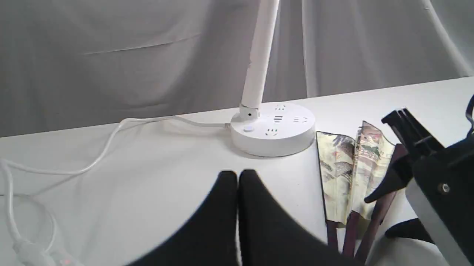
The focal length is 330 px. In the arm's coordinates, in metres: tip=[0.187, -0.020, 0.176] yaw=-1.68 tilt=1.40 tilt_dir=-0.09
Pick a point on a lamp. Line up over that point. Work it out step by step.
Lamp: at (272, 126)
Where the gripper would land: below the picture
Gap right in the picture ≈ 0.048 m
Gap up in the picture ≈ 0.378 m
Picture right, in the arm's axes = (cos(yaw), sin(yaw)) = (cos(-1.68), sin(-1.68)) = (-0.109, -0.994)
Picture up, in the arm's axes = (-sin(yaw), cos(yaw)) = (0.994, -0.109)
Move = gap right × picture right + gap up × picture up = 0.048 × (-0.109, -0.994) + 0.378 × (0.994, -0.109) = (0.370, -0.089) m
New position = tip + move = (0.187, -0.020) + (0.370, -0.089) = (0.557, -0.109) m
Length of the move = √(0.370² + (-0.089)²) = 0.381 m
Already lined up (within 0.02 m)? 0.381 ≥ 0.02, so no
